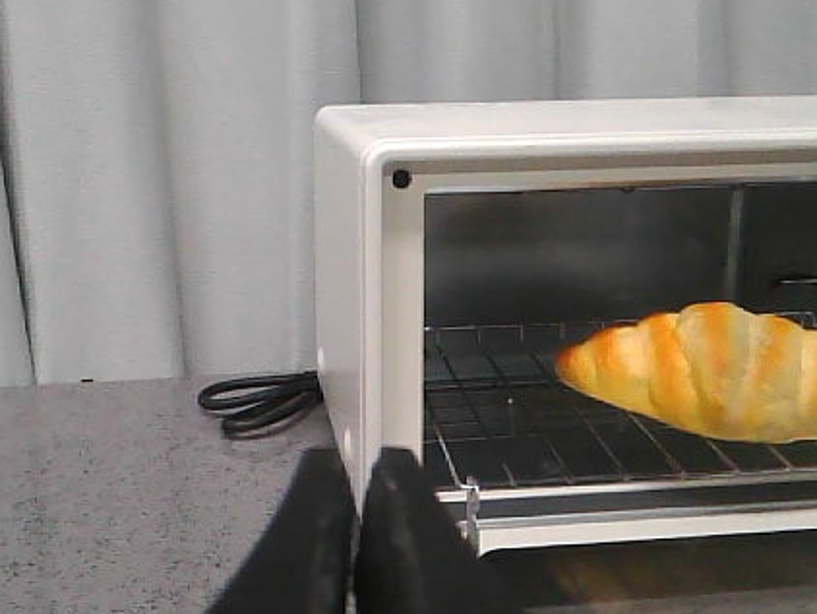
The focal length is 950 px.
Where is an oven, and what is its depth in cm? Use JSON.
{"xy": [492, 235], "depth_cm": 64.8}
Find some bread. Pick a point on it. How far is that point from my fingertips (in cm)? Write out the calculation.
Where the fingertips would meet: at (354, 517), depth ~ 11.6 cm
Bread: at (715, 370), depth ~ 39.8 cm
Forward = object depth - fingertip depth = 39.8 - 11.6 = 28.2 cm
Right of the fingertips ~ 14.9 cm
Down from the fingertips ~ 1.9 cm
Distance = sqrt(forward**2 + right**2 + down**2) = sqrt(28.2**2 + 14.9**2 + 1.9**2) = 32.0 cm
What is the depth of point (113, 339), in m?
0.696
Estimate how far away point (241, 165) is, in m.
0.704
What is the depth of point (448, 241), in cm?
64.5
